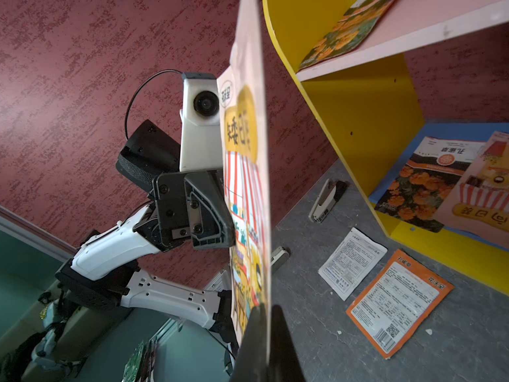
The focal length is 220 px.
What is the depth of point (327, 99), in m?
0.350
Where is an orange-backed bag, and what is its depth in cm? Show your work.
Pixel: (406, 291)
Edge pixels: (365, 335), (426, 268)
Apparent span = sqrt((426 - 365)^2 + (335 - 268)^2) = 91 px
Actual span ≈ 16.9 cm
Depth = focal length * actual span / apparent span = 220 * 16.9 / 91 = 40.9 cm
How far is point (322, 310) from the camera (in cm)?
50.9
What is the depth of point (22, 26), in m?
0.489
